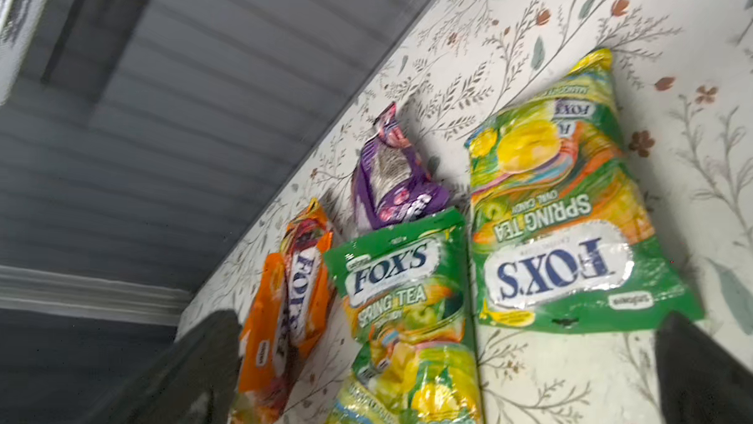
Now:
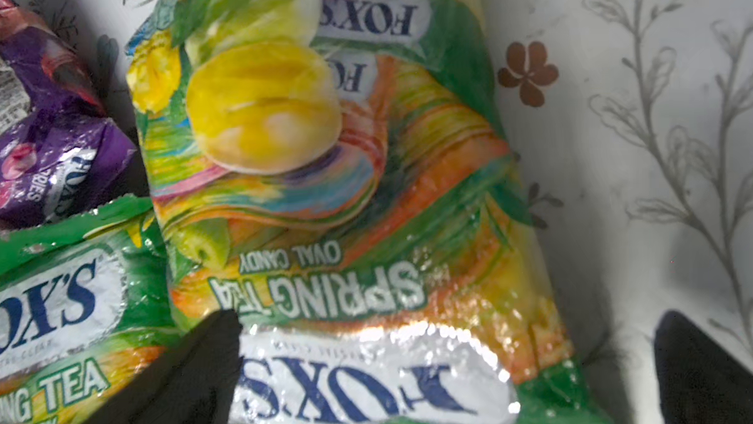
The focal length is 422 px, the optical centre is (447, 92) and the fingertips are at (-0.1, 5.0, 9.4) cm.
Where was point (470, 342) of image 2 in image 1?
[608, 225]
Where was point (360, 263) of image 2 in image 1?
[564, 197]
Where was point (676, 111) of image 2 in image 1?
[706, 149]
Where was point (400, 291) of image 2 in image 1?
[580, 207]
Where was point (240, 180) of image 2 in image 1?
[515, 176]
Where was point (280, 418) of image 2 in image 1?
[517, 297]
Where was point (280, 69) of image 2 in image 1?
[538, 130]
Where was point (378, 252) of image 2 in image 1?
[572, 191]
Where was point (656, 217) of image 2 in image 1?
[703, 197]
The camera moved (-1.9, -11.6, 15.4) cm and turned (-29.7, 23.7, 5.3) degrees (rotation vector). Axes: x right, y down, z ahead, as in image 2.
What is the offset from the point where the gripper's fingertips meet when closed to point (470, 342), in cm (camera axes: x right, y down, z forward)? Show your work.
Match in image 1: (608, 225)
Lens distortion: small
Without the rotation = (608, 225) rotated by (29.7, -23.7, -5.3) degrees = (422, -10)
Shift in y = -10 - 342 = -352 px
Pixels from centre = -10 - 92 = -102 px
Depth = (focal length · move down - pixels from centre · move ahead) / shift = (422 · (-11.6) - (-102) · 15.4) / (-352) = (-4895.2 - (-1570.8)) / (-352) = -3324.4 / (-352) = 9.4 cm
Right of the camera ≈ 0.5 cm
Down from the camera ≈ 5.3 cm
From the fingertips = (right, down, depth) - fingertips = (0.5, 5.3, 9.4) - (-0.1, 5.0, 9.4) = (0.6, 0.3, 0.0) cm
Between the fingers? yes
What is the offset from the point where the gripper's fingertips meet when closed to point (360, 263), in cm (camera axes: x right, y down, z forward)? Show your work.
Match in image 1: (564, 197)
Lens distortion: small
Without the rotation = (564, 197) rotated by (29.7, -23.7, -5.3) degrees = (381, -33)
Shift in y = -33 - 263 = -296 px
Pixels from centre = -33 - 92 = -125 px
Depth = (focal length · move down - pixels from centre · move ahead) / shift = (422 · (-11.6) - (-125) · 15.4) / (-296) = (-4895.2 - (-1925)) / (-296) = -2970.2 / (-296) = 10.0 cm
Right of the camera ≈ -2.1 cm
Down from the camera ≈ 3.8 cm
From the fingertips = (right, down, depth) - fingertips = (-2.1, 3.8, 10.0) - (-0.1, 5.0, 9.4) = (-2.0, -1.2, 0.6) cm
Between the fingers? maybe
